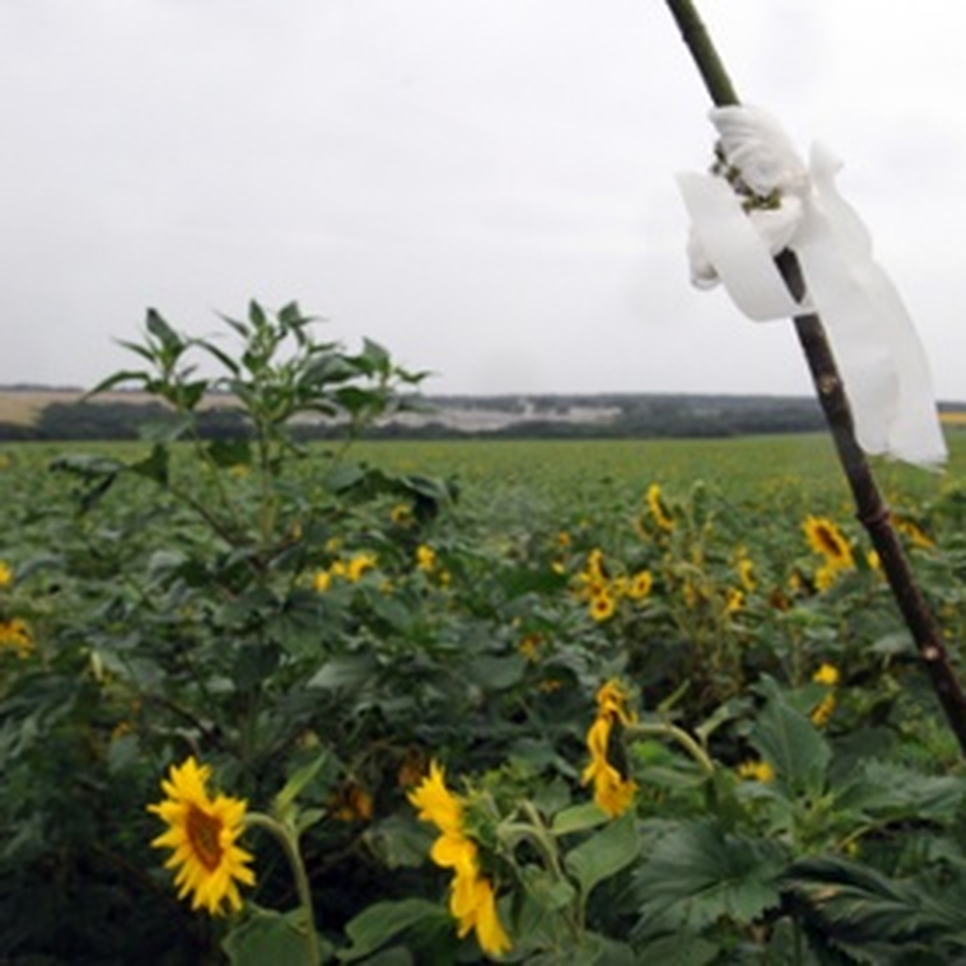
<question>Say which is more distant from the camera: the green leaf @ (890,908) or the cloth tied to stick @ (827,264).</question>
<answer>The green leaf.</answer>
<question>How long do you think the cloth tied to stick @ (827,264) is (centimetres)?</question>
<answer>26.2 cm.</answer>
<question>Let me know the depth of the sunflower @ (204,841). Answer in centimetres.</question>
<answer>155.1 cm.</answer>
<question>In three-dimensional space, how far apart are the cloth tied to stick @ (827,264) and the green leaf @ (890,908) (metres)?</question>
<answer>0.479 m.</answer>
